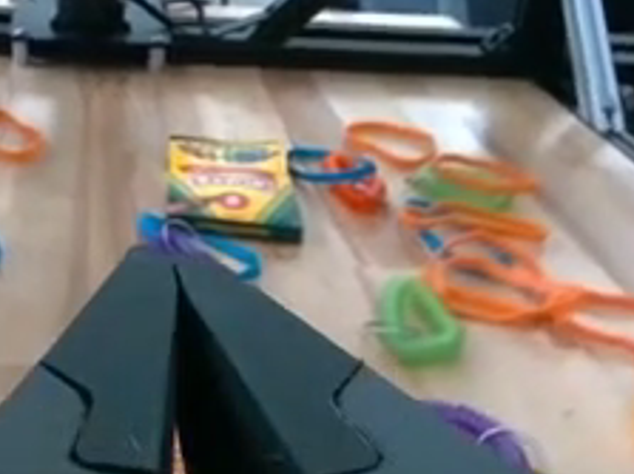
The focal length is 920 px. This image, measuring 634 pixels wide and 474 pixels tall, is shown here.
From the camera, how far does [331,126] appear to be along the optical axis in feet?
2.193

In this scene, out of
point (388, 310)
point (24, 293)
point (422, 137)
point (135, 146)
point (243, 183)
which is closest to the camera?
point (24, 293)

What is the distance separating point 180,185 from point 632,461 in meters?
0.253

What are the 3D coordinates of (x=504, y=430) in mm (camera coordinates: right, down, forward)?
(70, 75, 400)

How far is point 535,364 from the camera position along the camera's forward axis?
1.491 feet

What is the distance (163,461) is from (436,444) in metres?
0.019

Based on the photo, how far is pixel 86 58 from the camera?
2.334 feet

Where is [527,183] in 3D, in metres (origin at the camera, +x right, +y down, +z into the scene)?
(0.125, -0.035, 0.618)

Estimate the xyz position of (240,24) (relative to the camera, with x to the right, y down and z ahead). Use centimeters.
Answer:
(-6.4, -17.8, 77.0)

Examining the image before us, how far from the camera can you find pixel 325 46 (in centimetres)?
77.7

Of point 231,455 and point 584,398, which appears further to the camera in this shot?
point 584,398

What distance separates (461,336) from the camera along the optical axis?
45.6 cm

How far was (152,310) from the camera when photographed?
0.287ft

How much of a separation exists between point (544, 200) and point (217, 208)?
214 mm

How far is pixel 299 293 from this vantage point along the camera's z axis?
1.541 ft

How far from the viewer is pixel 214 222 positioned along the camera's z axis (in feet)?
1.649

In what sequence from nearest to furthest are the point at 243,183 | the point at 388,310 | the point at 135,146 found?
the point at 388,310, the point at 243,183, the point at 135,146

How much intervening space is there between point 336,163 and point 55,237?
0.197 metres

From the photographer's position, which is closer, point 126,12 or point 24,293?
point 24,293

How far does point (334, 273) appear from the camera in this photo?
0.491 meters

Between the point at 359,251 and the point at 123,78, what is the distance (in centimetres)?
27.2

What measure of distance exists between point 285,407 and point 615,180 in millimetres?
614

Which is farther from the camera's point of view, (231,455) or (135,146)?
(135,146)
